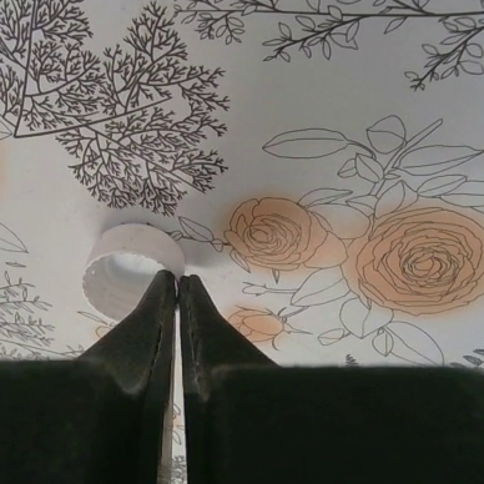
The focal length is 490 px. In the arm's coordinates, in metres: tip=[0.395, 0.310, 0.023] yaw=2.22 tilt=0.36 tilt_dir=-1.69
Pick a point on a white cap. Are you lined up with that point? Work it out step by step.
White cap: pixel (130, 252)
Where the gripper would land: (185, 264)
Error right in the image ≈ -0.014 m
Error up in the image ≈ 0.009 m
Image right, in the arm's axes = (cos(yaw), sin(yaw)) = (cos(2.22), sin(2.22)) = (-0.605, 0.797)
Image up, in the arm's axes = (-sin(yaw), cos(yaw)) = (-0.797, -0.605)
Move = error right × image right + error up × image up = -0.014 × (-0.605, 0.797) + 0.009 × (-0.797, -0.605) = (0.001, -0.017) m
Goal = tip + move = (0.395, 0.310) + (0.001, -0.017) = (0.396, 0.293) m
Distance to move = √(0.001² + (-0.017)²) = 0.017 m
Lined up (within 0.02 m)? 0.017 < 0.02, so yes
